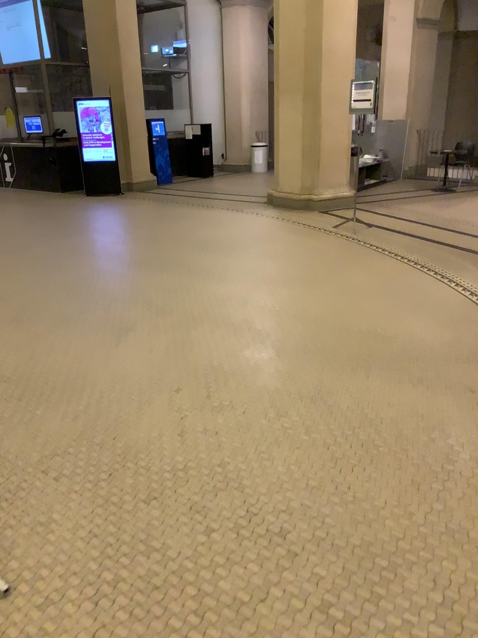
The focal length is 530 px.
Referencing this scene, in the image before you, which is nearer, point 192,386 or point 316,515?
point 316,515

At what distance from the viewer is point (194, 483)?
7.40 feet

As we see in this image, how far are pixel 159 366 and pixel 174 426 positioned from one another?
0.70 metres

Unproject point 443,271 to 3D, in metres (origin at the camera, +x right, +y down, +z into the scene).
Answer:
(1.92, -0.38, 4.93)

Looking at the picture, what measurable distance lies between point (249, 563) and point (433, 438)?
1152 millimetres

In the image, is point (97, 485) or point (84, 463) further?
point (84, 463)

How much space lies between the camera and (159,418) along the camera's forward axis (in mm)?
2758

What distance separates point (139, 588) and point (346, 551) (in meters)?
0.73

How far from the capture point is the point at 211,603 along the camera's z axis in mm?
1695

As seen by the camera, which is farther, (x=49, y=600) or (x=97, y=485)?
(x=97, y=485)

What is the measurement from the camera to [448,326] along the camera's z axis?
3.76 meters

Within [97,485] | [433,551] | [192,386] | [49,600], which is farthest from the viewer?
[192,386]

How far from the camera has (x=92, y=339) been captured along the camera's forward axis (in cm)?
375

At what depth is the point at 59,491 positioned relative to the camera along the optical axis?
7.31 feet

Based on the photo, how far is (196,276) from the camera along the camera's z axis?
500 centimetres

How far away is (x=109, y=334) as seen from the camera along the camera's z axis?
3824 mm

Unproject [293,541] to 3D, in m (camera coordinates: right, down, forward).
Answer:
(0.20, 0.84, 1.94)

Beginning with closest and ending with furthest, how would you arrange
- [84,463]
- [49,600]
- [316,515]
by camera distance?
1. [49,600]
2. [316,515]
3. [84,463]

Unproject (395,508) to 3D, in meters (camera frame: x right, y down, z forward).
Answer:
(0.62, 0.77, 2.08)

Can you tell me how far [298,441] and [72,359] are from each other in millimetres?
1682

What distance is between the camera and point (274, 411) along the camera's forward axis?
9.18ft

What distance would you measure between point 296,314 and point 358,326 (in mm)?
503

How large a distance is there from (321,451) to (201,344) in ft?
4.61
